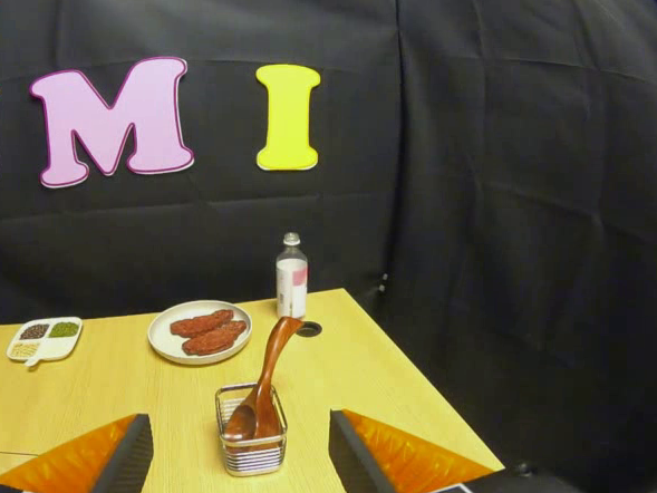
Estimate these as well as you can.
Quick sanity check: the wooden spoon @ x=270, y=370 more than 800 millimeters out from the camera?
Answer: no
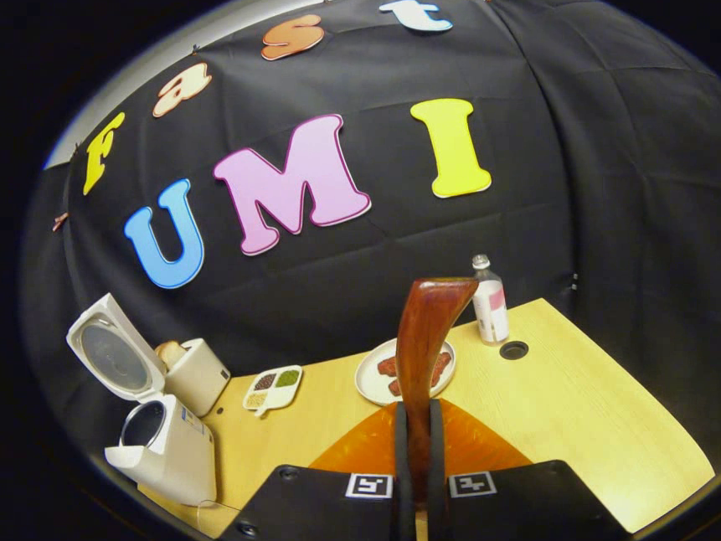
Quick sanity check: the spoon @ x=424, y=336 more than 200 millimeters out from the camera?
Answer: no
